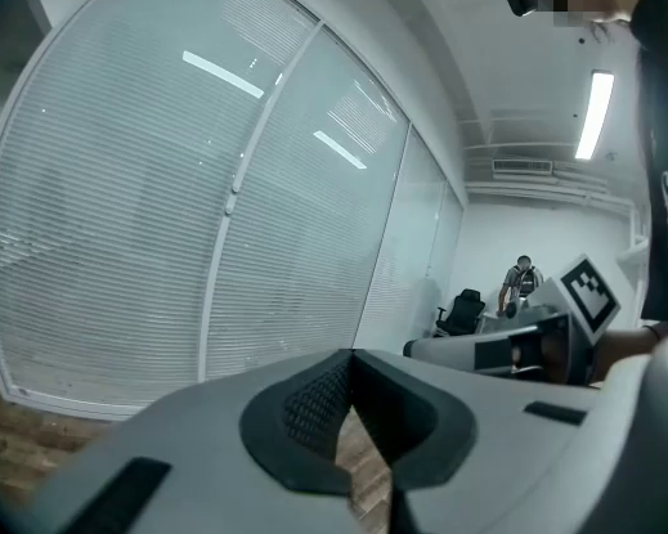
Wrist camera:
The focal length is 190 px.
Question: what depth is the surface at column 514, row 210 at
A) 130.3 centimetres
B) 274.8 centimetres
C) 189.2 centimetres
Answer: B

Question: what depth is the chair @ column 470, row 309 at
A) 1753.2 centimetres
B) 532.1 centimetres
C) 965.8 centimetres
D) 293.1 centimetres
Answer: D

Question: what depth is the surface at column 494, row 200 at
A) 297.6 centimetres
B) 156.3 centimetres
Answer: A

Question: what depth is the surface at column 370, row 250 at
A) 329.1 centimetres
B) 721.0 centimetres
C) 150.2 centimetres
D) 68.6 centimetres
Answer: C

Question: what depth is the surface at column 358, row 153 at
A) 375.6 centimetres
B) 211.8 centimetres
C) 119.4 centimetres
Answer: C

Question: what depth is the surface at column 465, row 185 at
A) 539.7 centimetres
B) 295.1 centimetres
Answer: B

